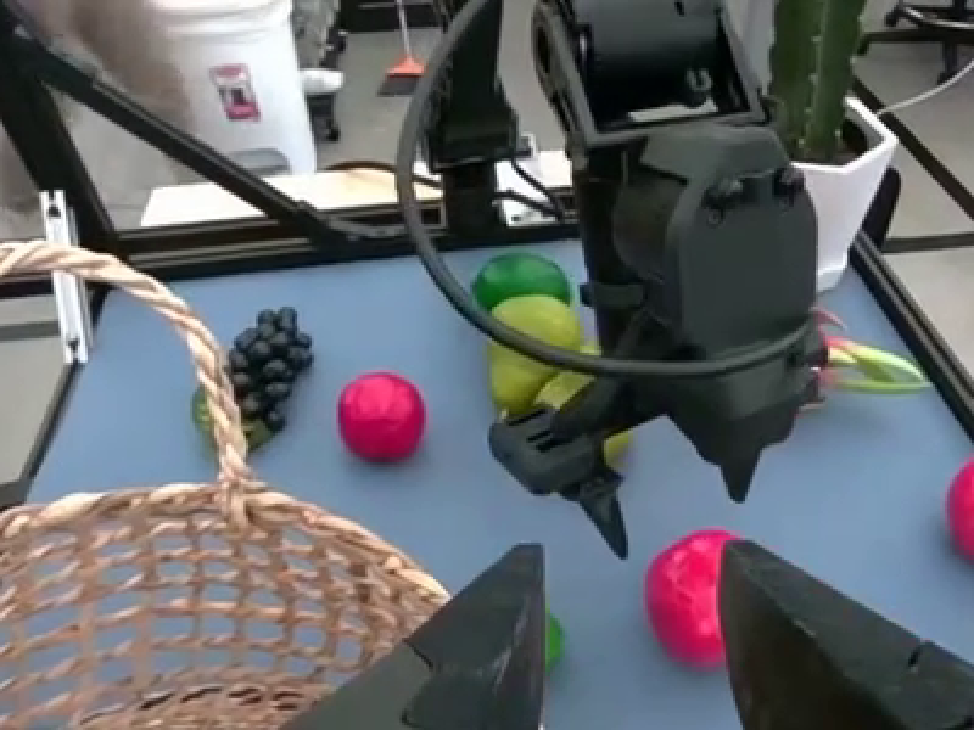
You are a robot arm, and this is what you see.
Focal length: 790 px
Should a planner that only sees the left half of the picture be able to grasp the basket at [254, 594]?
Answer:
Yes
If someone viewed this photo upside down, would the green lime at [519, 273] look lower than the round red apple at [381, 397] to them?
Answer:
Yes
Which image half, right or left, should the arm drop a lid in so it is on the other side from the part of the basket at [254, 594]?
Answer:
Right
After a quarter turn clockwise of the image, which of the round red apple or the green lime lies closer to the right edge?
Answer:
The green lime
